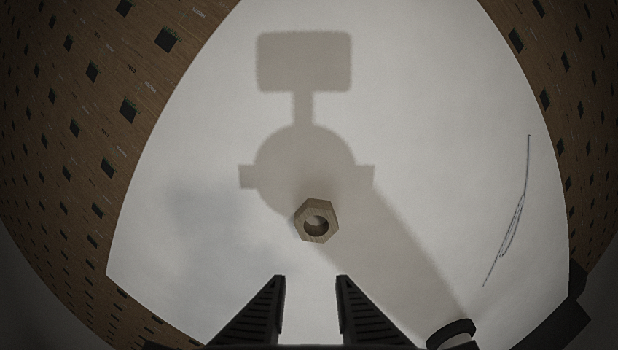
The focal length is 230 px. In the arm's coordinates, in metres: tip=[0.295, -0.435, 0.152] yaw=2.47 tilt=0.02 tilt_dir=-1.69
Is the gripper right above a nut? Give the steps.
Nut: pixel (315, 230)
Where the gripper would land: (312, 184)
Gap right in the picture ~ 0.003 m
Gap up in the picture ~ -0.040 m
Picture right, in the arm's axes = (cos(yaw), sin(yaw)) = (cos(2.47), sin(2.47)) = (-0.783, 0.622)
Picture up, in the arm's axes = (-sin(yaw), cos(yaw)) = (-0.622, -0.783)
Move = gap right * picture right + gap up * picture up = 0.003 * (-0.783, 0.622) + (-0.040) * (-0.622, -0.783) = (0.023, 0.033) m
Target = tip + move = (0.295, -0.435) + (0.023, 0.033) = (0.318, -0.402) m
Distance to move = sqrt(0.023**2 + 0.033**2) = 0.040 m
Lined up (within 0.02 m)? 0.040 >= 0.02, so no
